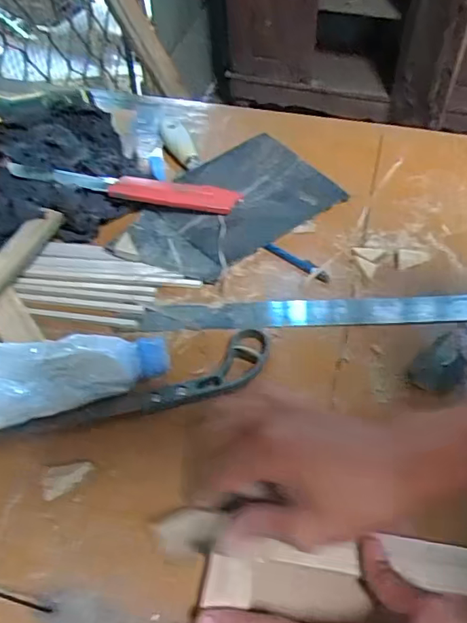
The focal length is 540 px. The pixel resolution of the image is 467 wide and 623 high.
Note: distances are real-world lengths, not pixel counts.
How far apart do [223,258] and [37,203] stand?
7.30 inches

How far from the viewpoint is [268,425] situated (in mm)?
307

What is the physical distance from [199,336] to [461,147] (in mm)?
424

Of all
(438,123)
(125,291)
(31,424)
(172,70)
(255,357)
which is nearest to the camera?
(31,424)

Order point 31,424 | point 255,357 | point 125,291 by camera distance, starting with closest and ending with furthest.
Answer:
point 31,424 < point 255,357 < point 125,291

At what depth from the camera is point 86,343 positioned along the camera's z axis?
0.418 metres

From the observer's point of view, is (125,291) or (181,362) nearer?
(181,362)

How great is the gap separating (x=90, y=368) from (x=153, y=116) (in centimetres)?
41.6

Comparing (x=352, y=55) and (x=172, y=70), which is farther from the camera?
(x=352, y=55)

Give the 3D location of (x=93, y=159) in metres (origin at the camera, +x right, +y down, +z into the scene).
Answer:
(-0.152, -0.165, 0.583)

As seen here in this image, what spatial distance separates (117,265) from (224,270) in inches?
3.98

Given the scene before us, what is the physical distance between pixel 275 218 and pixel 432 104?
1.325 m

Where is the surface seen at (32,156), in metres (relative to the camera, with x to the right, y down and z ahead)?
(-0.198, -0.153, 0.534)

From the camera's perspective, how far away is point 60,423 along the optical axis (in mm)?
405

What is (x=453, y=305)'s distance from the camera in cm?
48.4

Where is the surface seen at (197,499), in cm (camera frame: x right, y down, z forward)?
(-2.2, 11.7, 34.3)

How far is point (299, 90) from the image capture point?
6.273 ft

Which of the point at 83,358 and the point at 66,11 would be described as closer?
the point at 83,358

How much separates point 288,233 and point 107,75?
1.229 metres

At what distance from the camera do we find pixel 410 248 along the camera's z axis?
1.732ft

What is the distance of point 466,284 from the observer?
503mm

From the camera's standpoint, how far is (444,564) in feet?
1.100

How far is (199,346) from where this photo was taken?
45.0 centimetres
